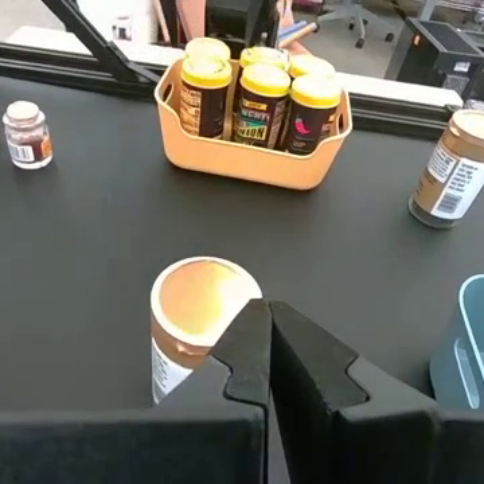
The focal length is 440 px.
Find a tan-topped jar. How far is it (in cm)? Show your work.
Position in the image: (477, 136)
Endpoints: (433, 152), (483, 184)
Size in pixels = √((483 - 433)² + (184 - 152)²) = 59 px
Actual size ≈ 5.7 cm
Distance = focal length · actual size / size in pixels = 440 · 5.7 / 59 = 42.5 cm
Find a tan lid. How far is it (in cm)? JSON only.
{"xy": [203, 289], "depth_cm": 22.8}
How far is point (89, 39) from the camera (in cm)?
54.2
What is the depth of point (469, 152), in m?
0.407
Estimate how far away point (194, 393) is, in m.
0.061
